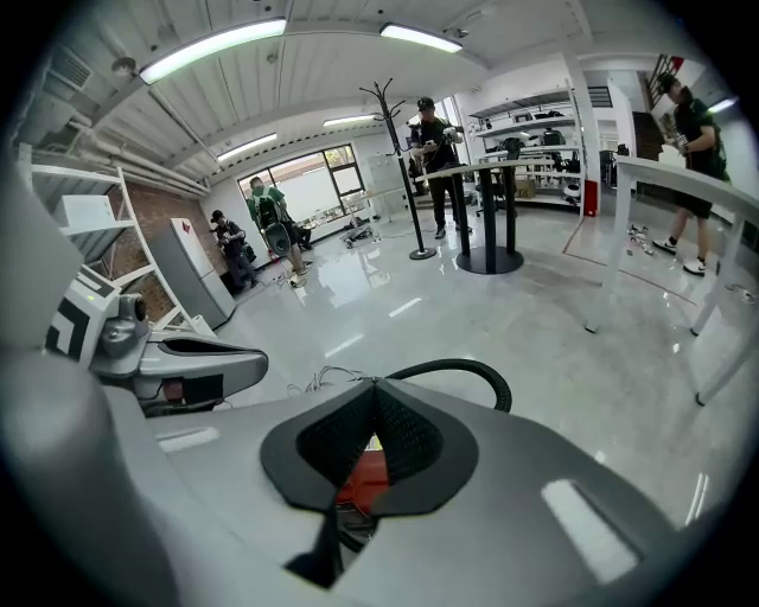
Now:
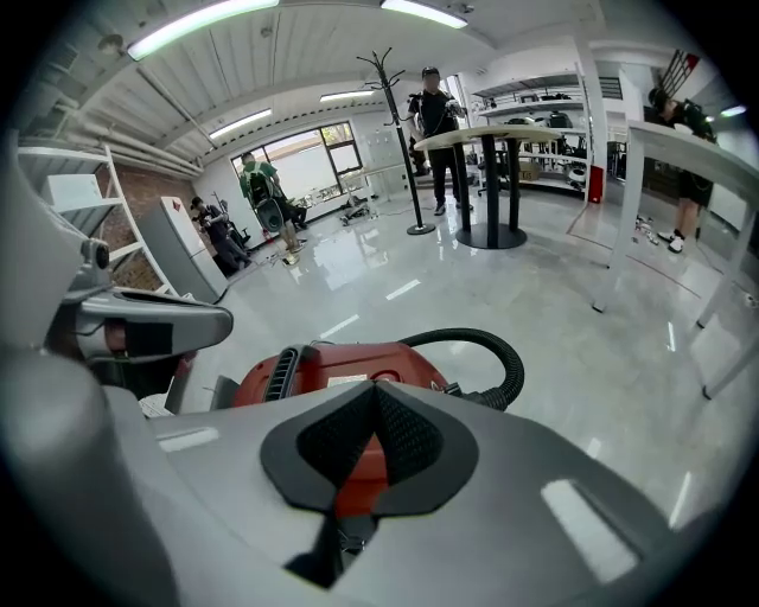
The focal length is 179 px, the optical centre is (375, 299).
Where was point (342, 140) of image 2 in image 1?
[344, 162]
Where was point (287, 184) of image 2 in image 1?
[292, 207]
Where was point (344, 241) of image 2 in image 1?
[348, 262]
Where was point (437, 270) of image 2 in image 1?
[438, 297]
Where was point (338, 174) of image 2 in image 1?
[341, 196]
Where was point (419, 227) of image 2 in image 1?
[420, 251]
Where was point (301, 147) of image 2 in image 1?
[305, 168]
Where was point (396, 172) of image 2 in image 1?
[397, 194]
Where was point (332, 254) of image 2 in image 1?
[336, 274]
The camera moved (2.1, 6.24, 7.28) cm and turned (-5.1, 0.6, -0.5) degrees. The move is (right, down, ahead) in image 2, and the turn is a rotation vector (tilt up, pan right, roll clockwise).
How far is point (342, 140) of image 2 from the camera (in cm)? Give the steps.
Same point in image 1: (344, 162)
Lens distortion: too large to triangulate
Estimated depth: about 410.0 cm
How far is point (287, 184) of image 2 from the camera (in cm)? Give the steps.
Same point in image 1: (292, 207)
Lens distortion: too large to triangulate
Estimated depth: about 410.7 cm
